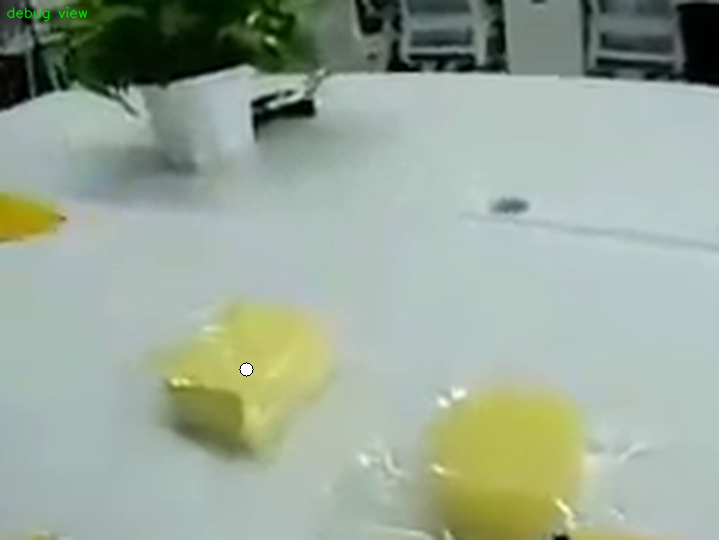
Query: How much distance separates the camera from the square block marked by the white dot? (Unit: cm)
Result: approximately 38.5 centimetres
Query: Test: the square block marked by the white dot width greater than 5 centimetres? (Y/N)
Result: Y
